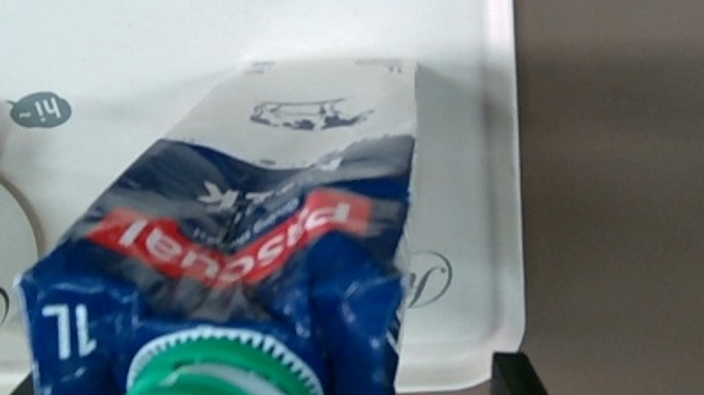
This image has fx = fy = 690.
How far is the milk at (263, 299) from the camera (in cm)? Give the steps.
Physical span ≈ 5.6 cm
Opposite edges: (23, 299), (403, 299)
Span in pixels = 403 − 23 = 380 px
Distance from the camera = focal length × physical span / span in pixels = 690 × 5.6 / 380 = 10.2 cm
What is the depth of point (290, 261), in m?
0.112
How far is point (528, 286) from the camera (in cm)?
30.3
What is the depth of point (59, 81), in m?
0.292
